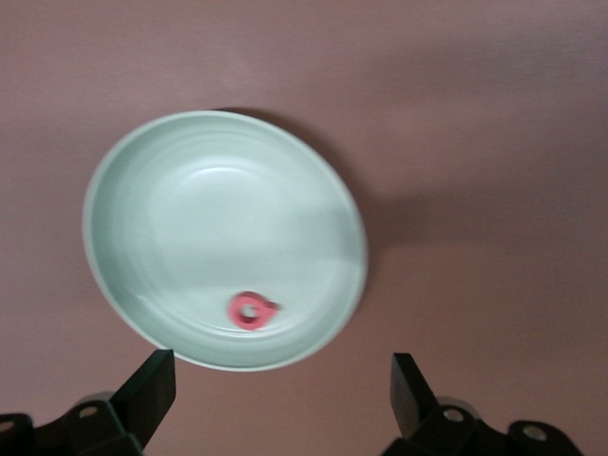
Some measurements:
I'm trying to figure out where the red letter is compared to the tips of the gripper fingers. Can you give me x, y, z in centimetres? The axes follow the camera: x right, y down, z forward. (-3.3, 0.0, 13.0)
